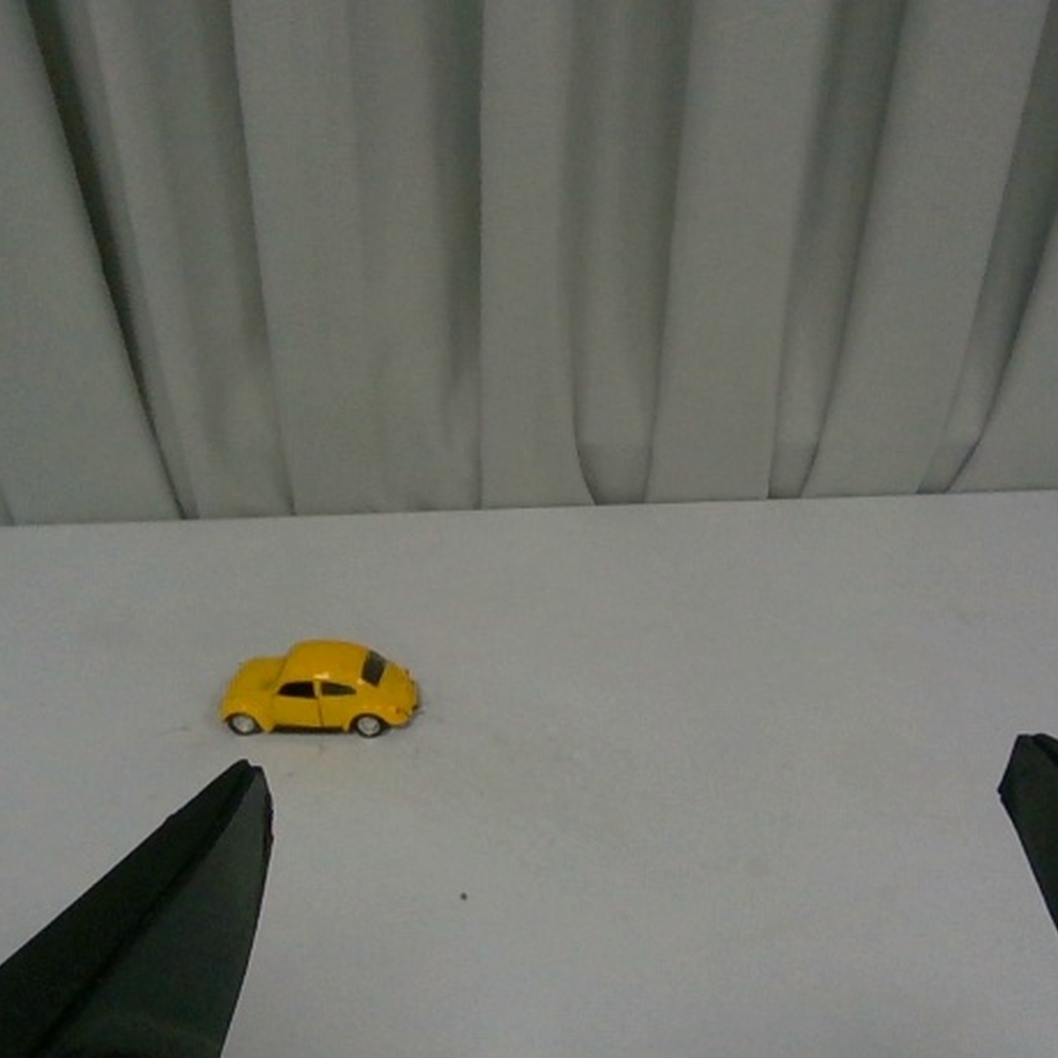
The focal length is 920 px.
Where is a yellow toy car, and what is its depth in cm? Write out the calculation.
Position in the image: (332, 684)
Edges: (229, 686), (417, 690)
Size in pixels = √((417 - 229)² + (690 - 686)²) = 188 px
Physical size ≈ 10.0 cm
Distance = focal length · physical size / size in pixels = 920 · 10.0 / 188 = 48.9 cm
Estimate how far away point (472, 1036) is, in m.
0.355
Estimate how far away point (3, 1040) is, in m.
0.064
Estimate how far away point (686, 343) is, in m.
0.597
